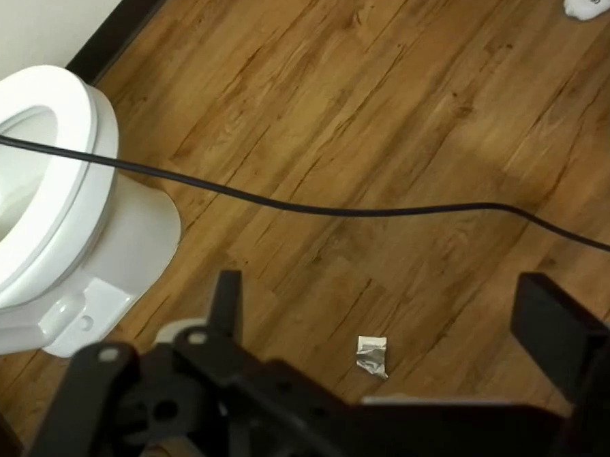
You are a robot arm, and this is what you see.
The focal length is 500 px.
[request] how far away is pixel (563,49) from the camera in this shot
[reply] Roughly 1081 millimeters.
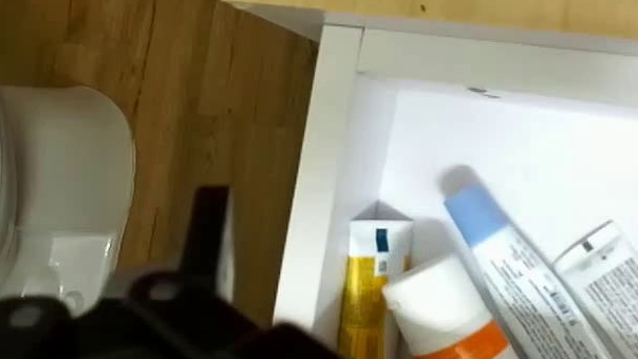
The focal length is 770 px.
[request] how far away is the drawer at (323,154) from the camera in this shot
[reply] Roughly 281 millimeters.
